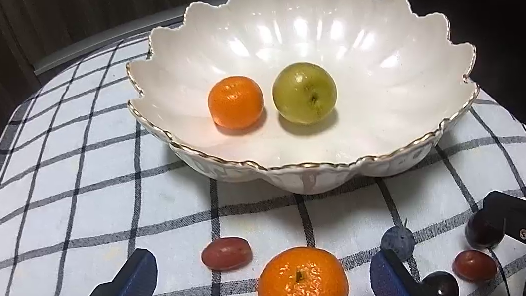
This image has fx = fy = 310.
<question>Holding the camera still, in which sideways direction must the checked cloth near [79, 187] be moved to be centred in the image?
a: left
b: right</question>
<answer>b</answer>
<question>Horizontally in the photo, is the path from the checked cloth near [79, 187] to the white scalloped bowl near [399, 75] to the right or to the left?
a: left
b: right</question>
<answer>b</answer>
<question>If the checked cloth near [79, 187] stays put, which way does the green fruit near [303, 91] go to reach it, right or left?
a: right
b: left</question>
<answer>b</answer>
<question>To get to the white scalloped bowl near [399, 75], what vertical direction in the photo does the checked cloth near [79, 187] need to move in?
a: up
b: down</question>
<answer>a</answer>
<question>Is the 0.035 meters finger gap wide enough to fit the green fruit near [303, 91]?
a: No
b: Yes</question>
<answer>a</answer>
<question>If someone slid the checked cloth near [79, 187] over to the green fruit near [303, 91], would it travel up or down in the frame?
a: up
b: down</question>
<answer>a</answer>
